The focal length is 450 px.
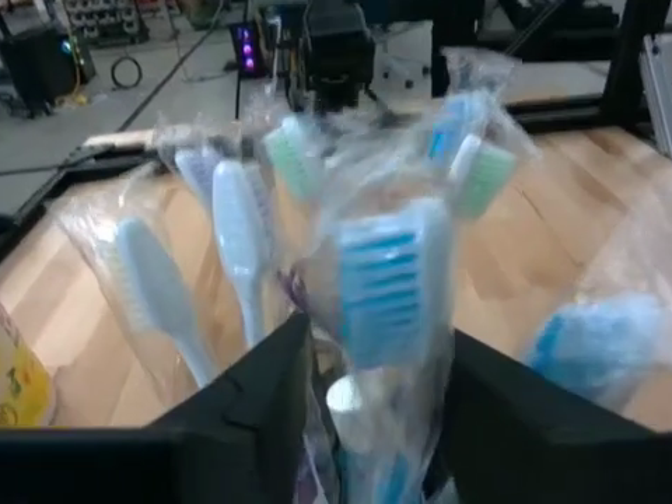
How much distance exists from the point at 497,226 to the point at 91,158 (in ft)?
1.769

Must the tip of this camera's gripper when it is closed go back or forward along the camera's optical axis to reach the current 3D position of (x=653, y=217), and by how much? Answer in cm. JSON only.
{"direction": "forward", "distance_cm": 32.3}

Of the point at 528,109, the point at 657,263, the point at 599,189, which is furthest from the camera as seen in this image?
the point at 528,109

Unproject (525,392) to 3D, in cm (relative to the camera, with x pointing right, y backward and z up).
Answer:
(2.9, -6.9, -2.1)

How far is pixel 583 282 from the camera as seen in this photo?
0.370 meters

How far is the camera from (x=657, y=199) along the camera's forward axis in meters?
0.459

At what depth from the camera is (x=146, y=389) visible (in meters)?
0.314

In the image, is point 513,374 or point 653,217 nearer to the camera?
point 513,374

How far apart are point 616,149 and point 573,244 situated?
0.745 ft

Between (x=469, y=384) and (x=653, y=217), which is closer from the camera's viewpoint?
(x=469, y=384)

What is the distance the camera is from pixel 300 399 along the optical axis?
0.292ft

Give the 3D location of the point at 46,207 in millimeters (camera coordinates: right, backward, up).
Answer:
(-358, -547, 55)

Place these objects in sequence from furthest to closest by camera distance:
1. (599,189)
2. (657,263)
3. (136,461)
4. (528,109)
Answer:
1. (528,109)
2. (599,189)
3. (657,263)
4. (136,461)

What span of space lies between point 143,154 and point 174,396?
0.429 m

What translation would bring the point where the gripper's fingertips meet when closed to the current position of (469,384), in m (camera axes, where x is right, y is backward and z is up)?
(0.016, 0.032, -0.003)

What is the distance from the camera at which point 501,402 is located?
0.068 metres

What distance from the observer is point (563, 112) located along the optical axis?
60.7cm

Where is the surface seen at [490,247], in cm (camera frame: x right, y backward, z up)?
(14.3, -42.2, 0.4)

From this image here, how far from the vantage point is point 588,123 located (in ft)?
1.973

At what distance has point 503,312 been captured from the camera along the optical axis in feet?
1.151

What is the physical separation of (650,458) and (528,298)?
34.2 centimetres

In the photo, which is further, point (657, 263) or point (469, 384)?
point (657, 263)

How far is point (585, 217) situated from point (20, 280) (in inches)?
22.00

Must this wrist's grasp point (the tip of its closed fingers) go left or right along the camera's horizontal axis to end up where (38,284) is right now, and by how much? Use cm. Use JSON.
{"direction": "left", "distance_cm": 29.7}

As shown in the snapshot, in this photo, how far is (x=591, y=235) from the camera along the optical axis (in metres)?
0.420

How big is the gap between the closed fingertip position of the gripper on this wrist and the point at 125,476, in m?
0.078

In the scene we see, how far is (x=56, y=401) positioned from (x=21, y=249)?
256mm
